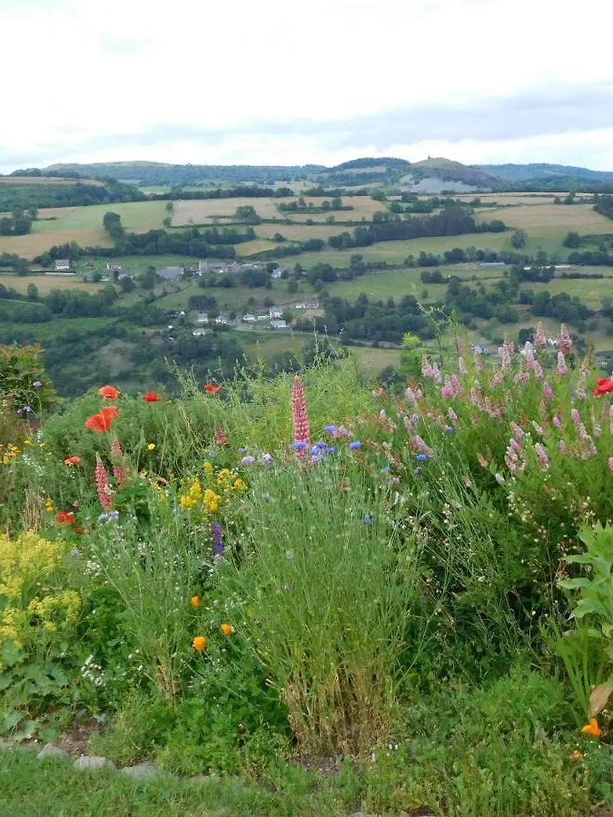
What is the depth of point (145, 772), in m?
3.66
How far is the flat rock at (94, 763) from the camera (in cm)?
374.0
